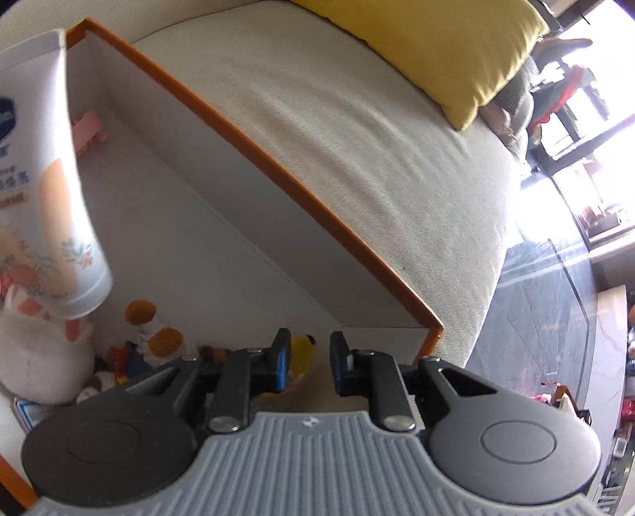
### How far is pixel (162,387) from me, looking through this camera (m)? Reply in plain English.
Looking through the camera, pixel (162,387) is about 0.069 m away.

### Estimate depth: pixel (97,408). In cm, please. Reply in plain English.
From the lens, pixel (97,408) is about 4.9 cm away.

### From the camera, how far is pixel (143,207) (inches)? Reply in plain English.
The camera sees pixel (143,207) at a depth of 7.1 in.

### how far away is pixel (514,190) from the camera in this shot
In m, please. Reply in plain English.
Pixel (514,190) sits 0.329 m from the camera.

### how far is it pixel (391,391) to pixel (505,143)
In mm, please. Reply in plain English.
The actual distance between pixel (391,391) and pixel (505,143) is close to 476 mm.

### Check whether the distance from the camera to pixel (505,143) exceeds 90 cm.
No

